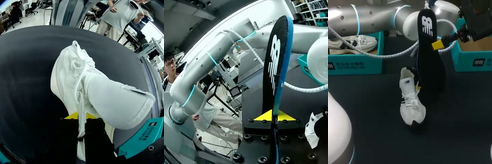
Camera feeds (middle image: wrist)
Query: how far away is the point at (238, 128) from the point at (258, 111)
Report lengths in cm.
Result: about 70.7 centimetres
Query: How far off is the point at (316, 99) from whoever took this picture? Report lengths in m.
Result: about 0.452 metres
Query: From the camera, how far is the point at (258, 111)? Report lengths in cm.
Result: about 72.3 centimetres
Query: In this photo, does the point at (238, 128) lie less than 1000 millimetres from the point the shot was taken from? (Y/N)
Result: N
